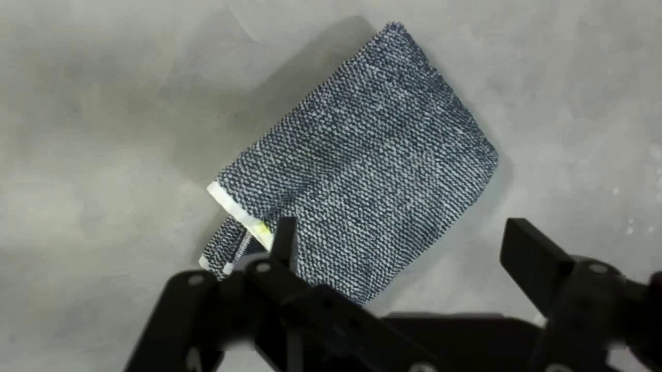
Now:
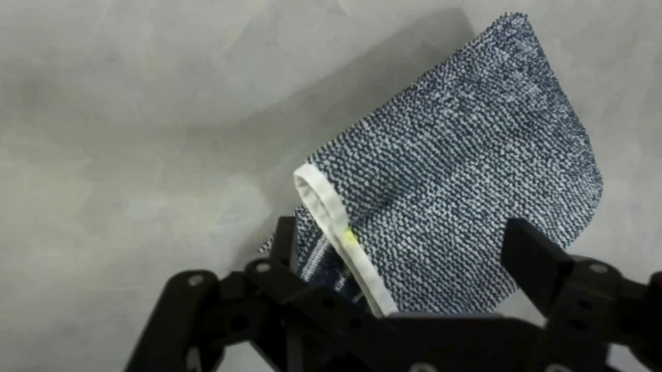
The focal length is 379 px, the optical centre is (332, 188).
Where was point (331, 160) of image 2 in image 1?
[229, 177]
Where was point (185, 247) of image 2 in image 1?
[156, 241]
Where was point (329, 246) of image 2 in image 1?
[251, 237]
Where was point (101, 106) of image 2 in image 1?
[74, 146]
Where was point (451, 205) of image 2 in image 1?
[343, 197]
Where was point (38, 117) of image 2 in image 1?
[32, 161]
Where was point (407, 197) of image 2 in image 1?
[307, 194]
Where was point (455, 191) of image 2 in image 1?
[346, 185]
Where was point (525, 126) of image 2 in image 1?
[399, 127]
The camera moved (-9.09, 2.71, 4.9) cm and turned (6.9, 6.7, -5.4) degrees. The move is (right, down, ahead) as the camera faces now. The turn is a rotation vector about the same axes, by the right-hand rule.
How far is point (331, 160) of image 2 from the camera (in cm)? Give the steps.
Same point in image 1: (229, 177)
Lens distortion: small
With the camera's turn undone = (229, 177) rotated by (-6.9, -6.7, 5.4) degrees = (179, 211)
Disparity in x = 179 - 331 = -152 px
Pixels from centre = 179 - 332 = -153 px
Depth = (focal length * move right - pixels from centre * move ahead) / disparity = (379 * (-9.09) - (-153) * 4.9) / (-152) = (-3445.11 - (-749.7)) / (-152) = -2695.41 / (-152) = 17.7 cm
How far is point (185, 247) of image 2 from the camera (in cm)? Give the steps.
Same point in image 1: (156, 241)
Lens distortion: small
With the camera's turn undone = (156, 241) rotated by (-6.9, -6.7, 5.4) degrees = (87, 273)
Disparity in x = 87 - 185 = -98 px
Pixels from centre = 87 - 332 = -245 px
Depth = (focal length * move right - pixels from centre * move ahead) / disparity = (379 * (-9.09) - (-245) * 4.9) / (-98) = (-3445.11 - (-1200.5)) / (-98) = -2244.61 / (-98) = 22.9 cm
